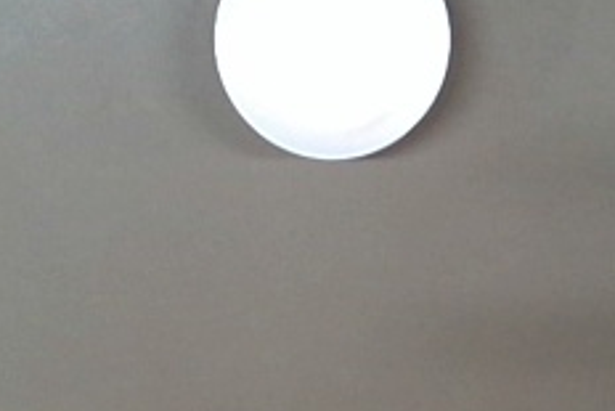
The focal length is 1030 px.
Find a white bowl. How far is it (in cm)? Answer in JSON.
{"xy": [330, 19], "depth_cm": 55.8}
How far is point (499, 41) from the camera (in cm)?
56.2
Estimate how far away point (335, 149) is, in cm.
55.8
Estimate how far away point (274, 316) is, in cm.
60.0
